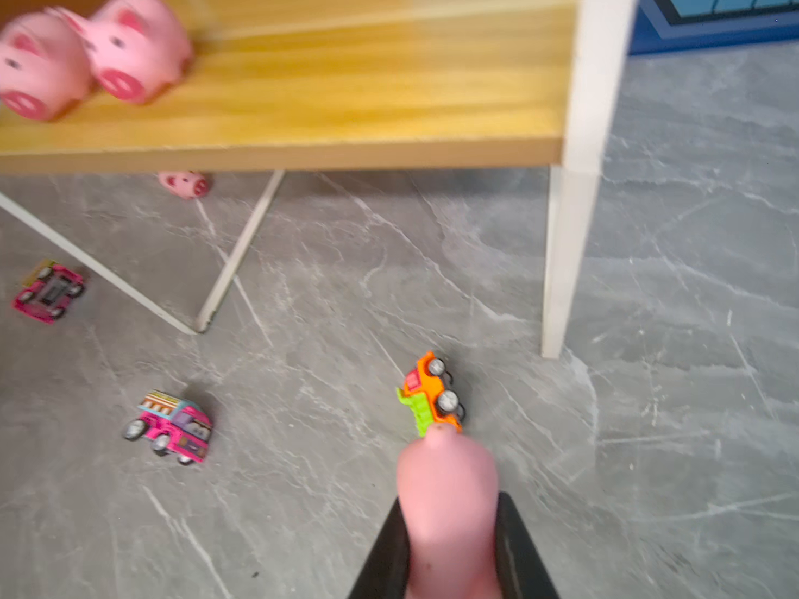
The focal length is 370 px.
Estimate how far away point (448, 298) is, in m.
0.283
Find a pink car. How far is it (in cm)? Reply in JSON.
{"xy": [174, 423], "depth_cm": 23.8}
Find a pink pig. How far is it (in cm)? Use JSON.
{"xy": [36, 61], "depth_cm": 15.6}
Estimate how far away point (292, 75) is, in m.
0.156
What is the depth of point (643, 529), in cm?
19.5
